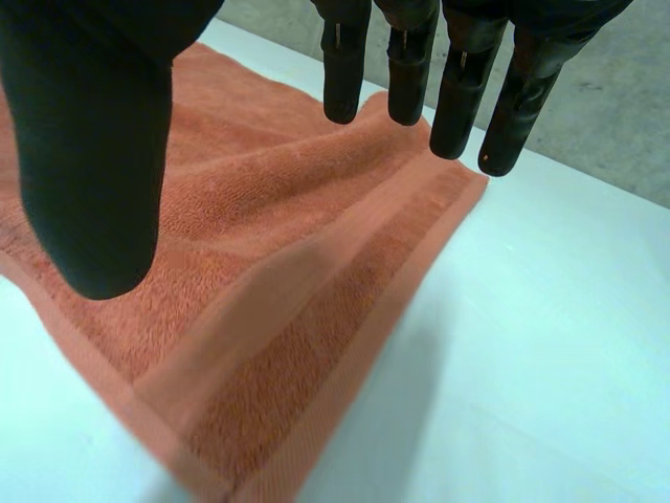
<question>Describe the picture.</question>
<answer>A black robotic hand hovers over a rumpled orange towel on a white surface, with a mottled grey surface behind it.</answer>
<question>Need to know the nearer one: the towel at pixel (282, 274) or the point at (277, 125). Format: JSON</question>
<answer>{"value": "towel at pixel (282, 274)"}</answer>
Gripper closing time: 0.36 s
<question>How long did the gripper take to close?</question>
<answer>0.36 s</answer>
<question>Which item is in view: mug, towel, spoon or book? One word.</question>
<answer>Towel</answer>
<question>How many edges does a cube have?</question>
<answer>12 edges</answer>
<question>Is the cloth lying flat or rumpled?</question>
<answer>It is spread out but rumpled, with some raised folds.</answer>
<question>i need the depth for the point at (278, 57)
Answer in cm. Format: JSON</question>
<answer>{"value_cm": 64.7}</answer>
